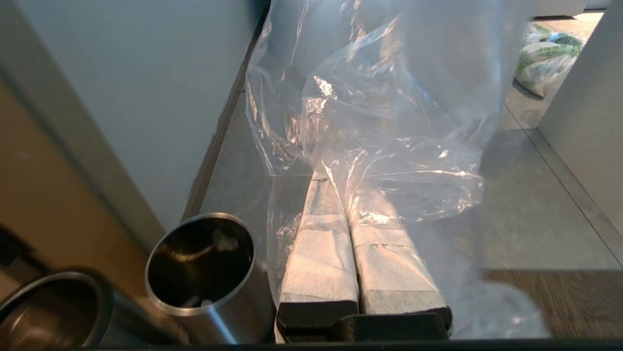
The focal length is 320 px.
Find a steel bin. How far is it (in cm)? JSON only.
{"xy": [207, 273], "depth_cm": 70.0}
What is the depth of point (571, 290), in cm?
80.0
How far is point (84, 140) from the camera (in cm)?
48.7
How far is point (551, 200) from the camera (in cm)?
100.1
